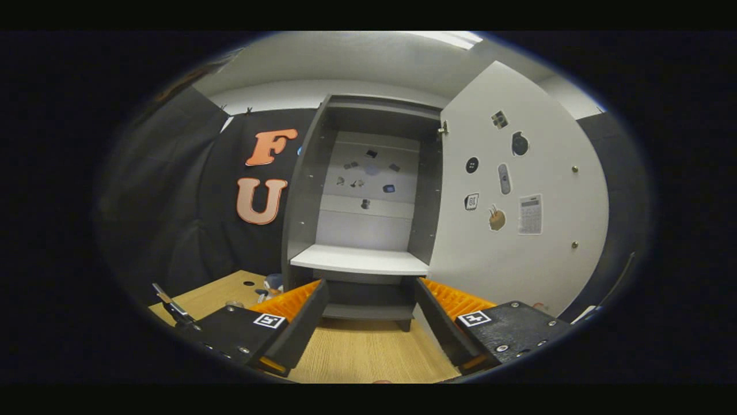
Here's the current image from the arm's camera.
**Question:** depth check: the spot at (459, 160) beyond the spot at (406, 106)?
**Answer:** No

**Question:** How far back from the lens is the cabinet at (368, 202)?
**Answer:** 0.794m

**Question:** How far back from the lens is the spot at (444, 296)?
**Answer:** 0.106m

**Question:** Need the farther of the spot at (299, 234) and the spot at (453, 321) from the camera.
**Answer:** The spot at (299, 234)

